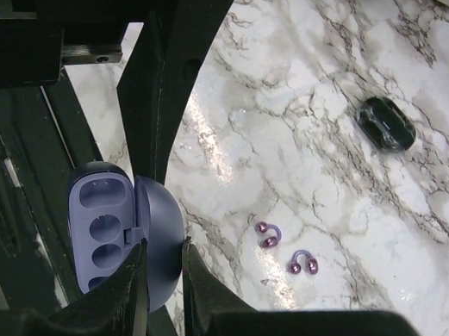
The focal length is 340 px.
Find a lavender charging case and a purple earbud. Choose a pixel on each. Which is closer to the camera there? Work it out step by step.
Lavender charging case: at (113, 213), depth ≈ 14.0 cm
Purple earbud: at (312, 266), depth ≈ 35.1 cm
Comparison: 14.0 < 35.1
Closer: lavender charging case
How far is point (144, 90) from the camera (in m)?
0.139
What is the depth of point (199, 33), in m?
0.116
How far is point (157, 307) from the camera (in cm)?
14.4
